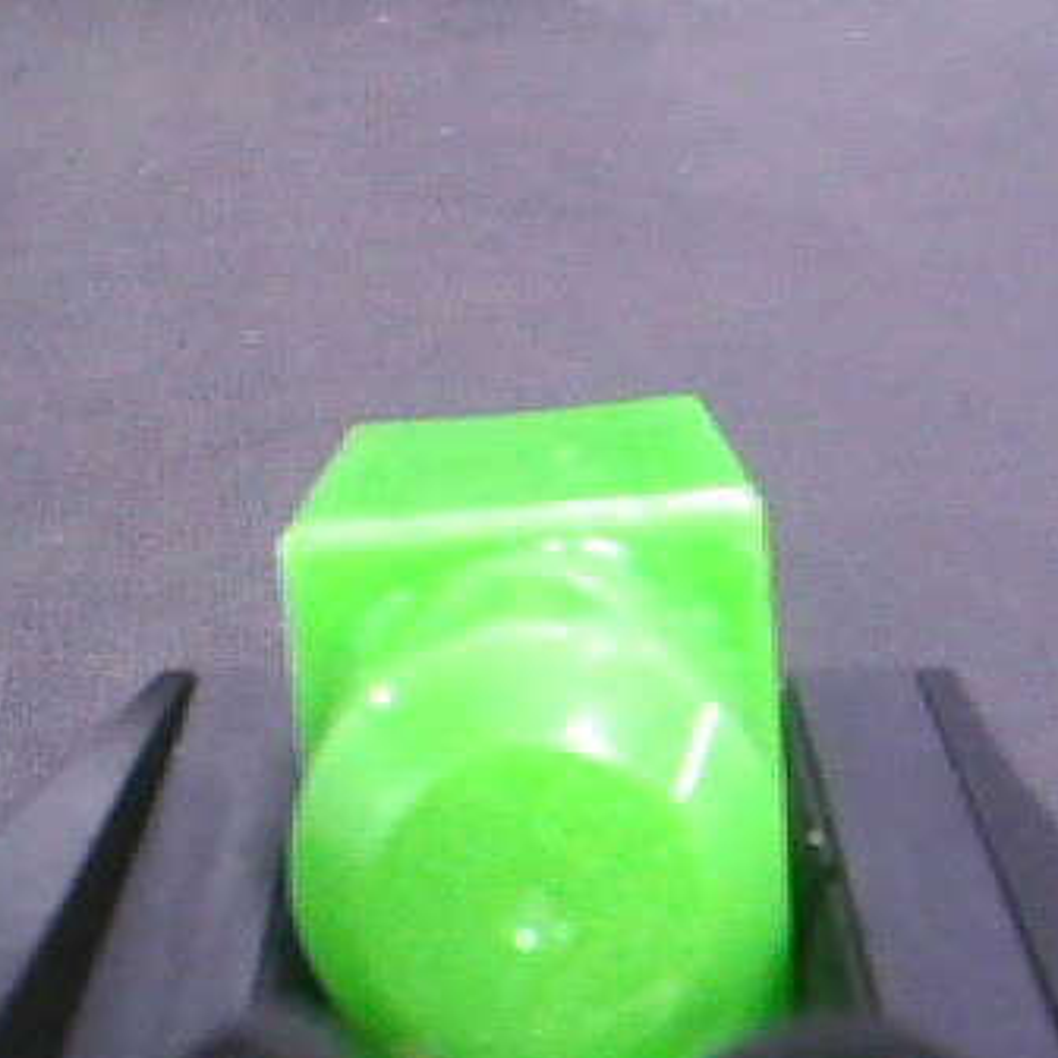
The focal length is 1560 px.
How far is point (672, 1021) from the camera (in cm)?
9.3
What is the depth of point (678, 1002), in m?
0.093
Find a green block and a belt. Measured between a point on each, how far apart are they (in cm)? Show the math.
Green block: pixel (521, 558), depth ≈ 10.4 cm
Belt: pixel (820, 181), depth ≈ 77.5 cm
Gap in the image plane ≈ 17.0 cm
Depth gap = 77.5 - 10.4 = 67.1 cm
Straight-line distance = √(gap in the image plane² + depth gap²) = √(17.0² + 67.1²) = 69.2 cm
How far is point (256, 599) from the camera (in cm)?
56.0
